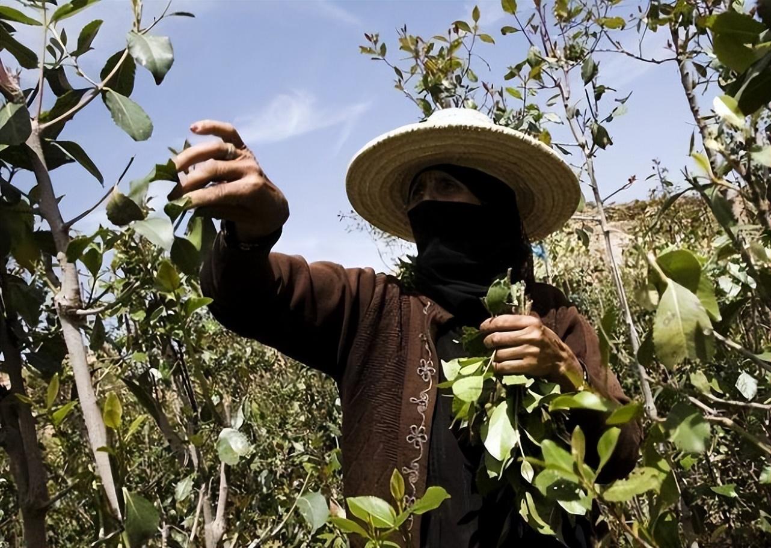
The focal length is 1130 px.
Measured from the camera, the straw hat is 196cm away.
In this image, the depth of the surface at (251, 250) is roughly 157cm.
Of the surface at (539, 352) and the surface at (426, 334), the more remote from the camera is the surface at (426, 334).
In this image, the depth of the surface at (512, 176) is roughly 208cm.
distance from the surface at (426, 334) to the straw hat at (465, 149) is roughly 35cm
